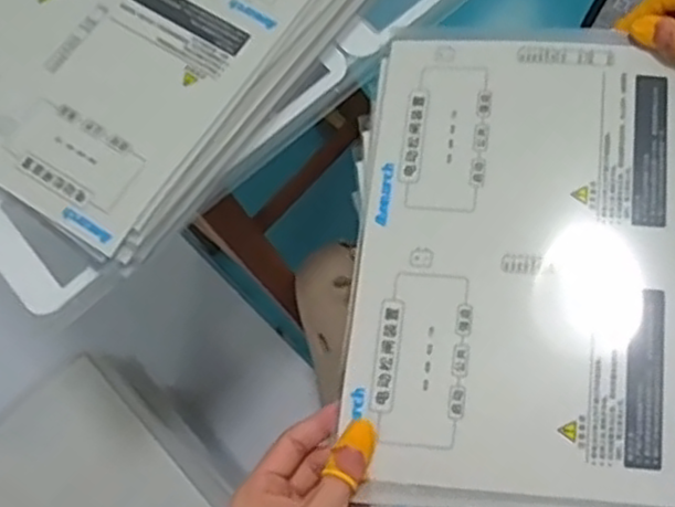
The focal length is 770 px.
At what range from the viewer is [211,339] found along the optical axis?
1.143m

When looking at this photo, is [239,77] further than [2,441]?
No

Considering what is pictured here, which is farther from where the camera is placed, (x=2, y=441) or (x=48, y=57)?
(x=2, y=441)

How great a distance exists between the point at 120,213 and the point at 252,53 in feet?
0.465

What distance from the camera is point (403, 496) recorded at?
428mm

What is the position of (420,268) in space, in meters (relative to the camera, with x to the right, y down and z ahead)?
(0.051, 0.009, 0.455)

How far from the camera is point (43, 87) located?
59.1 cm

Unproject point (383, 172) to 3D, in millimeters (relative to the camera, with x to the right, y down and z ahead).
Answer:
(31, -50, 479)

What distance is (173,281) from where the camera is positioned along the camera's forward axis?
1.131 m

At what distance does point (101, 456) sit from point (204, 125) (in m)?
0.563

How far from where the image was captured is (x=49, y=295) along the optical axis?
0.567 meters

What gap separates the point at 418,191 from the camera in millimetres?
468

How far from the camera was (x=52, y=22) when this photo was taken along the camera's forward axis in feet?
1.999

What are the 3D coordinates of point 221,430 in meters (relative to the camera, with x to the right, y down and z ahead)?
(-0.148, 0.240, 1.125)

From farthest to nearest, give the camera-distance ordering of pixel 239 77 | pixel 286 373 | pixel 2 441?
pixel 286 373 > pixel 2 441 > pixel 239 77

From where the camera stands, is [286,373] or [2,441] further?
[286,373]

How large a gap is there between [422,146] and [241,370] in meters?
0.738

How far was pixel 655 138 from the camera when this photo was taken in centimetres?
44.2

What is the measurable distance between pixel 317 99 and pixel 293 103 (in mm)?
17

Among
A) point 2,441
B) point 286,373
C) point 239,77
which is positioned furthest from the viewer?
point 286,373

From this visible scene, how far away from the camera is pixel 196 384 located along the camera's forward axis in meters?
1.126

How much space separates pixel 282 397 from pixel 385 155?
0.737m

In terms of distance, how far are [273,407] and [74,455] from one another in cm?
27.3
